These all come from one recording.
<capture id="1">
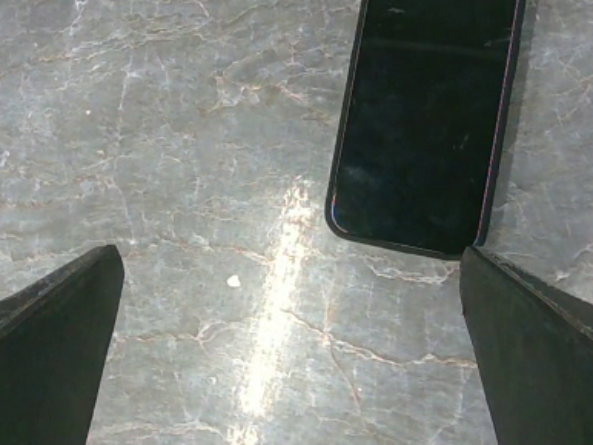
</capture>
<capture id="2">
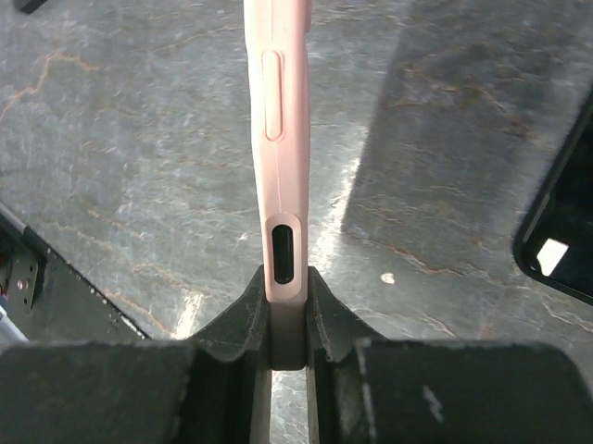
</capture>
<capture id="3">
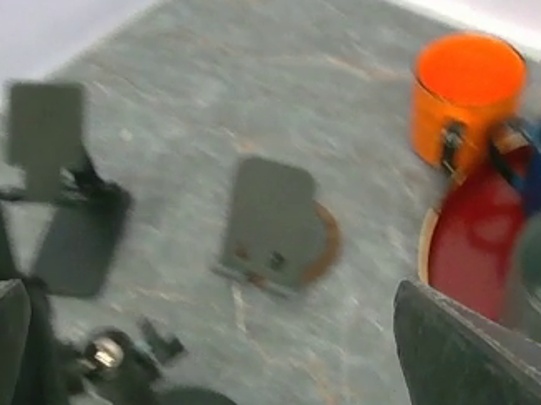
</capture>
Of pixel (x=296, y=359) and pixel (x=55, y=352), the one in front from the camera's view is pixel (x=55, y=352).
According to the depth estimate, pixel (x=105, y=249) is 0.551 m from the camera.
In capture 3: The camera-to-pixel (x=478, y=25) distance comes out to 0.707 m.
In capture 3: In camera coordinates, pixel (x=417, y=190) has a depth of 0.570 m.
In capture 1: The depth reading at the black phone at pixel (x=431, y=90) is 0.272 m.
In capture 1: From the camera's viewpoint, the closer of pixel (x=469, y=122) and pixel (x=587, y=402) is pixel (x=587, y=402).
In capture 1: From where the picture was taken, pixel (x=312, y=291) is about 0.301 m away.
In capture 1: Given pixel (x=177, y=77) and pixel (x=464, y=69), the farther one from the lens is pixel (x=177, y=77).
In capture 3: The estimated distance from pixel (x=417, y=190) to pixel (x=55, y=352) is 0.378 m.
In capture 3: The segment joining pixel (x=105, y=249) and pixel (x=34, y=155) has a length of 0.105 m.
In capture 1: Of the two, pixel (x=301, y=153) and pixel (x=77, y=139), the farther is pixel (x=77, y=139).
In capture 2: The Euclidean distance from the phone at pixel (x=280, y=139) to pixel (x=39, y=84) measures 0.375 m.
